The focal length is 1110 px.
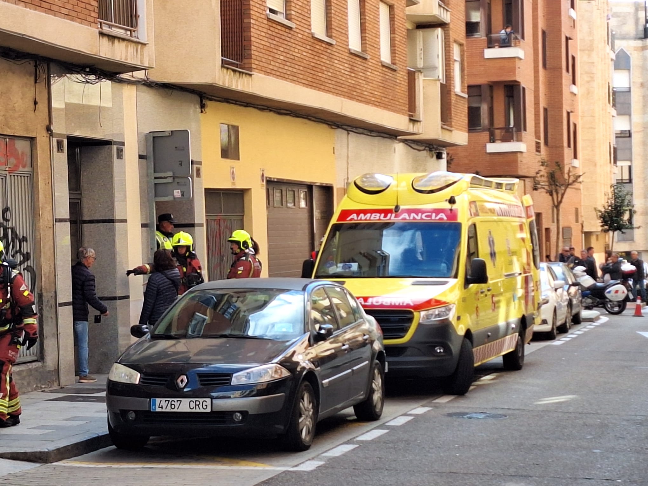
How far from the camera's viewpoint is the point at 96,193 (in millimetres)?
15047

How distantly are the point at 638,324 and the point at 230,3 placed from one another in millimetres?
14262

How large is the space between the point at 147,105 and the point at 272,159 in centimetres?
439

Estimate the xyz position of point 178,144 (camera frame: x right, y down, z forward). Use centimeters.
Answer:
(-197, -133, 1506)

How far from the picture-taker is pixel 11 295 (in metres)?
10.1

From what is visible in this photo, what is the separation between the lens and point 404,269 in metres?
13.5

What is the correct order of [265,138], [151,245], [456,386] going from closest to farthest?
[456,386] → [151,245] → [265,138]

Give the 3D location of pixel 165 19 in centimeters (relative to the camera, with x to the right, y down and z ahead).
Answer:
(-236, -333, 1653)

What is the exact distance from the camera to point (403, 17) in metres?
26.1

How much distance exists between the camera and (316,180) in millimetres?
22172

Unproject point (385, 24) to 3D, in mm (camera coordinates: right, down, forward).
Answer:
(1399, -4969, 25266)

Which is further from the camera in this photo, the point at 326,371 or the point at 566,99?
the point at 566,99

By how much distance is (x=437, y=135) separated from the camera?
91.0ft

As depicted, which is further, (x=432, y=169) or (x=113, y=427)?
(x=432, y=169)

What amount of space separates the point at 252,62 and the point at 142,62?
352 centimetres

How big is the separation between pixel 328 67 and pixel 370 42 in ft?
9.77

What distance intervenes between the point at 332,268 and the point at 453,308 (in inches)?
74.9

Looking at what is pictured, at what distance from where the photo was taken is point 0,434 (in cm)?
984

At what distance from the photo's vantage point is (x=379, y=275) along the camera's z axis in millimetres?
13469

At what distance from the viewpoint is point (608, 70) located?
212 ft

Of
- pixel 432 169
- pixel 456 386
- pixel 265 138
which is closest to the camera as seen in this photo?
pixel 456 386

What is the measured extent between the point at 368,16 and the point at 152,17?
9.18 m

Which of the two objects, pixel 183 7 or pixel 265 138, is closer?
pixel 183 7
